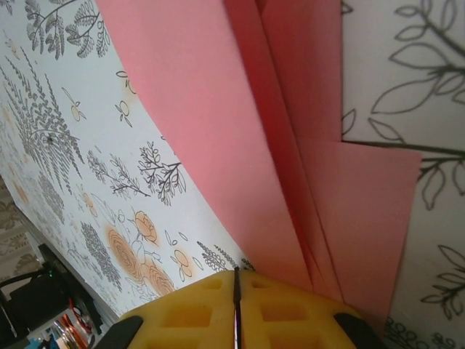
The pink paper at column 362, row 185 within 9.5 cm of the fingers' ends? yes
